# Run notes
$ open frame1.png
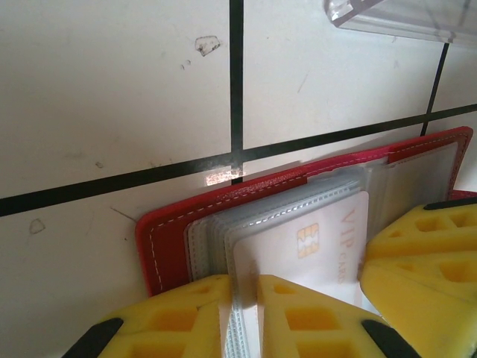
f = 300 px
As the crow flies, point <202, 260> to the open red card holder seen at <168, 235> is 0.6 in.
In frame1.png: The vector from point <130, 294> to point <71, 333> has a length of 0.7 in.
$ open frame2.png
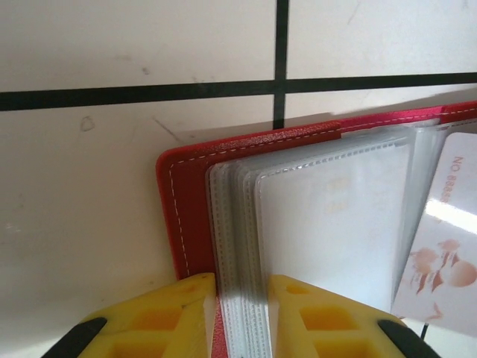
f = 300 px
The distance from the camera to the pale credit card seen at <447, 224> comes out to 4.5 in.
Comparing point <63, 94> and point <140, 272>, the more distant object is point <140, 272>.
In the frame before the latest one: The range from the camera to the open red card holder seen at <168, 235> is 3.1 in.
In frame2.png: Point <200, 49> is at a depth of 2.9 in.
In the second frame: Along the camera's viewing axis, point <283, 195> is 3.3 in out.
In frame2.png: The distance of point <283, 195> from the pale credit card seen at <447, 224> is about 3.0 in.
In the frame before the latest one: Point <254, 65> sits 3.1 in from the camera.
